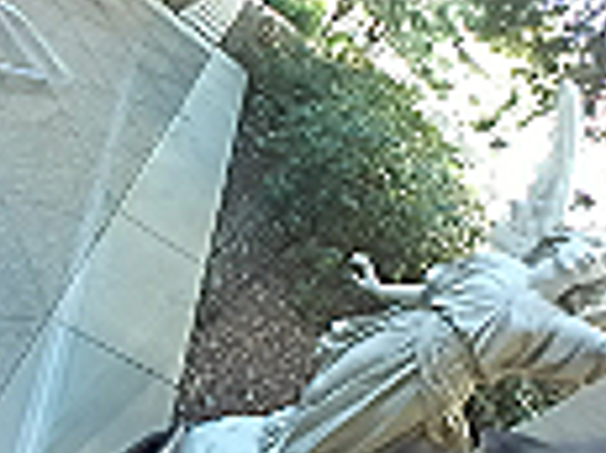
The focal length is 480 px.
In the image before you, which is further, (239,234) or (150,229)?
(239,234)

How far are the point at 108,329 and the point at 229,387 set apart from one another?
1.640 ft

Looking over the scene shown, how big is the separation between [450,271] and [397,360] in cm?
22.8

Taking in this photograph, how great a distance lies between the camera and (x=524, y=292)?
38.86 inches

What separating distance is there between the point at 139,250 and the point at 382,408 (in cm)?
120.2

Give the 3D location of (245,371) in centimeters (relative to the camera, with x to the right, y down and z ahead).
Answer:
(-22.6, 56.0, 182.9)

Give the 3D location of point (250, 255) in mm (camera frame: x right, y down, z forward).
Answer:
(-251, 137, 2236)

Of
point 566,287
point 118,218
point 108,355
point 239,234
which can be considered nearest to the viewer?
point 566,287

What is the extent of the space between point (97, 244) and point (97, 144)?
0.535 meters

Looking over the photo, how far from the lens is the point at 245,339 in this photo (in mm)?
1917

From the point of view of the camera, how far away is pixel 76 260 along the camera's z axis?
155.5 cm

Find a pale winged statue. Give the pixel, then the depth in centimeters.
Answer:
[413,355], 95.1 centimeters

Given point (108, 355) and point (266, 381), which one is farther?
point (266, 381)

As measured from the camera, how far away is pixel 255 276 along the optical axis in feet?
7.161

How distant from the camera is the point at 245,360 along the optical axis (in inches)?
73.26

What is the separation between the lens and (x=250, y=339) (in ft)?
6.363

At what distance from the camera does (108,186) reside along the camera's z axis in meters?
1.873

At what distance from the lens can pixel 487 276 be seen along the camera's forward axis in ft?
3.265
